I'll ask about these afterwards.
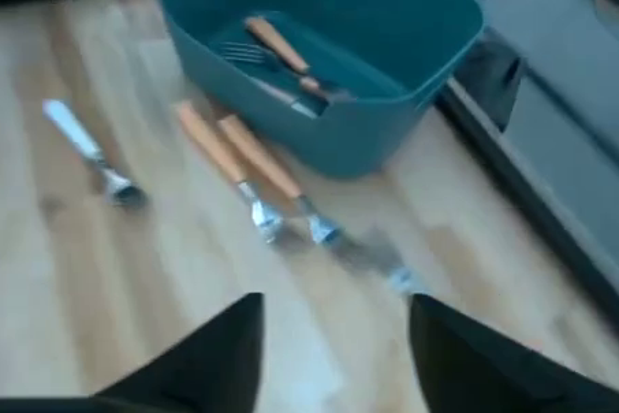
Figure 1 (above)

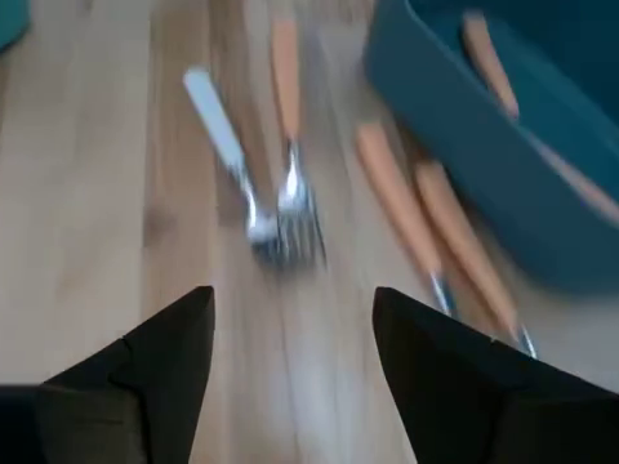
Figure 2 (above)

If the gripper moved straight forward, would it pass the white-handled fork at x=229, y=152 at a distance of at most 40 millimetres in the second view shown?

yes

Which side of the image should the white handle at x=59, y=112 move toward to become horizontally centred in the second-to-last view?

right

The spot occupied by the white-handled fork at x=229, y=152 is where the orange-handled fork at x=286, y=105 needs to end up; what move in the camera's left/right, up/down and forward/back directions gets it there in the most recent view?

left: 38 millimetres; down: 38 millimetres; back: 25 millimetres

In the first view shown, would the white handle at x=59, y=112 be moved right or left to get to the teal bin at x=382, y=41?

right

